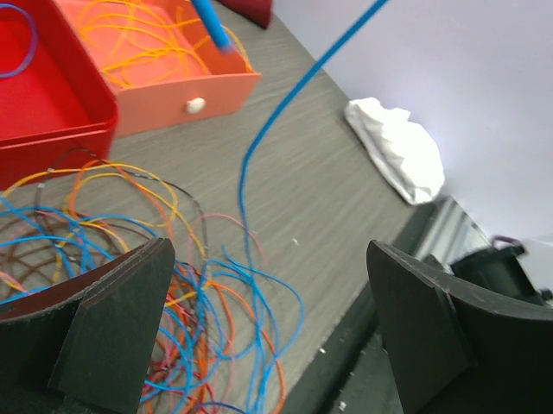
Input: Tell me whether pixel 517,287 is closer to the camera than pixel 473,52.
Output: Yes.
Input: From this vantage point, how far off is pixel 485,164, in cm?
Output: 61.7
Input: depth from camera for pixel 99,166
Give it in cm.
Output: 31.1
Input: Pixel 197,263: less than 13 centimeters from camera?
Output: No.
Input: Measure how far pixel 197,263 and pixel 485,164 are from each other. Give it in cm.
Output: 56.2
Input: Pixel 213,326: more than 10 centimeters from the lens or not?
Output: Yes.
